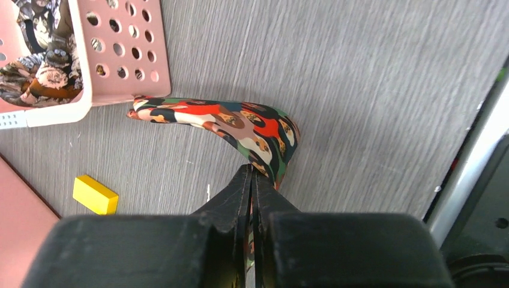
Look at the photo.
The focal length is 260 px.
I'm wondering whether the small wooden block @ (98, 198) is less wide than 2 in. Yes
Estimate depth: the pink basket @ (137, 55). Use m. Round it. The pink basket @ (137, 55) sits about 0.19 m away.
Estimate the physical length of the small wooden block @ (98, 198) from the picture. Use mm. That's around 53 mm.
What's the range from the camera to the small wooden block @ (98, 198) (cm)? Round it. The depth is 26 cm.
